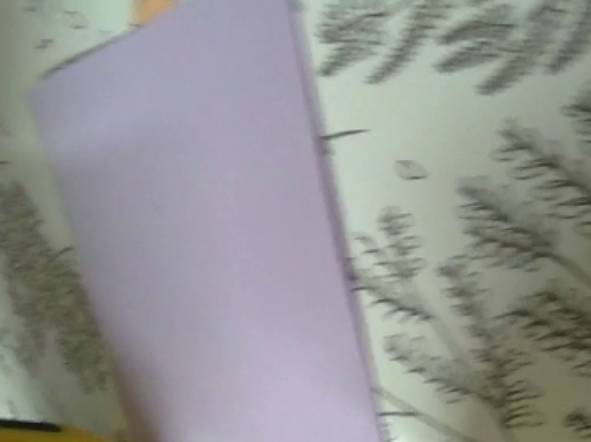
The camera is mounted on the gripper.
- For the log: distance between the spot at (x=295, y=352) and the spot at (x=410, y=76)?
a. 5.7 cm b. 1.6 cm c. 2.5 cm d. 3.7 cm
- a
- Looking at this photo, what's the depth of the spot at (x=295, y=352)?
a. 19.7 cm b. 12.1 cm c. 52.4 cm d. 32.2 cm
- b
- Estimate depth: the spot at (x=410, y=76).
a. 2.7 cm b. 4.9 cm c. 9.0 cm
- c
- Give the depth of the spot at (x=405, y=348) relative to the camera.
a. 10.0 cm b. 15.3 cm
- a
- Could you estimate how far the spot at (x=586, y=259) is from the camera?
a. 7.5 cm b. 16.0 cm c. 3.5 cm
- a
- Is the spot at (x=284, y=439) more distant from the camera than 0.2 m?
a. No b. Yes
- a
